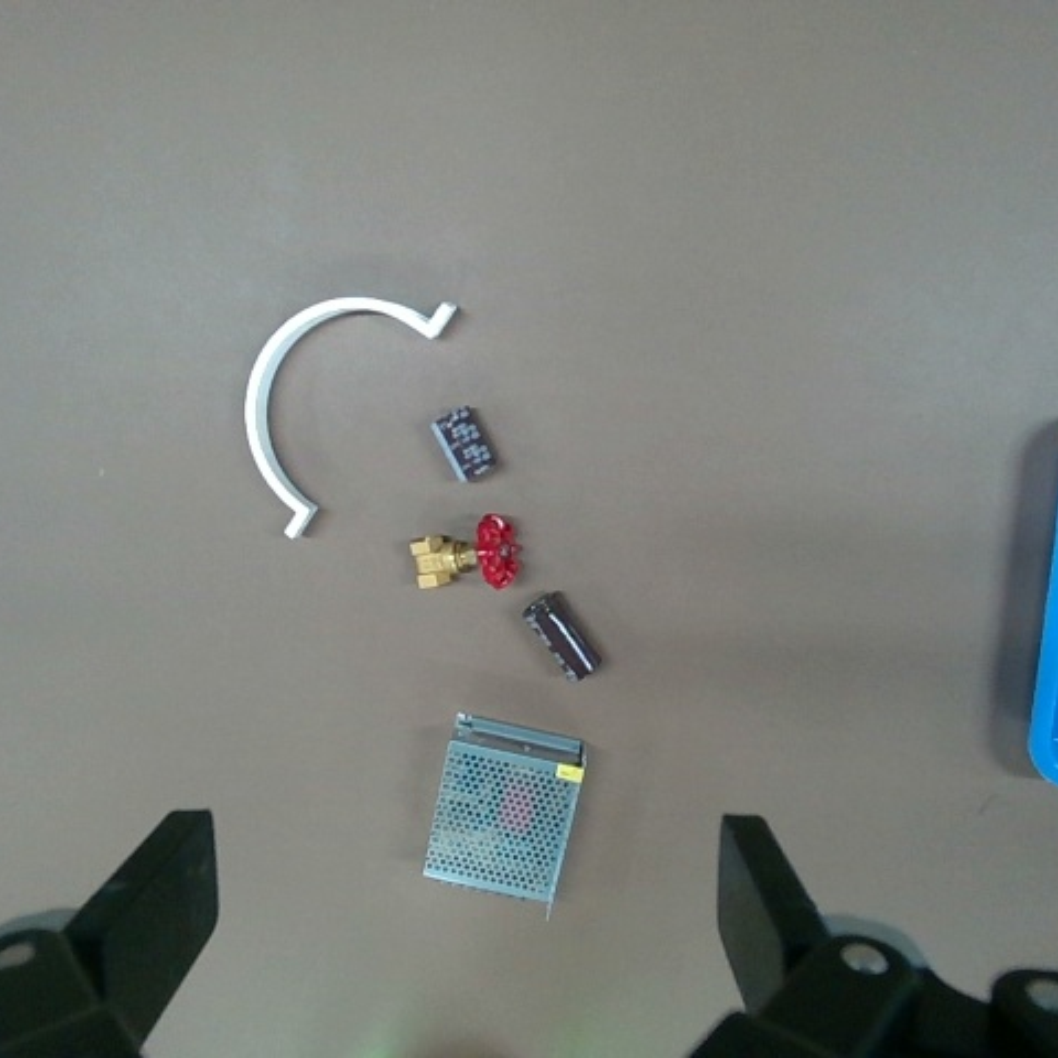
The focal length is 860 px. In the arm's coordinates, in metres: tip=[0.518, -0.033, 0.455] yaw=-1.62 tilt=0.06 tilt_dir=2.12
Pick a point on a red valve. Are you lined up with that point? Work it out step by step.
Red valve: pixel (497, 541)
Spot straight below the gripper: (537, 546)
Gap right in the picture ≈ -0.027 m
Gap up in the picture ≈ 0.011 m
Picture right, in the arm's axes = (cos(yaw), sin(yaw)) = (cos(-1.62), sin(-1.62)) = (-0.049, -0.999)
Picture up, in the arm's axes = (-sin(yaw), cos(yaw)) = (0.999, -0.049)
Move = gap right × picture right + gap up × picture up = -0.027 × (-0.049, -0.999) + 0.011 × (0.999, -0.049) = (0.012, 0.026) m
Goal = tip + move = (0.518, -0.033) + (0.012, 0.026) = (0.530, -0.007) m
Distance to move = √(0.012² + 0.026²) = 0.029 m
Lined up (within 0.02 m)? 0.029 ≥ 0.02, so no
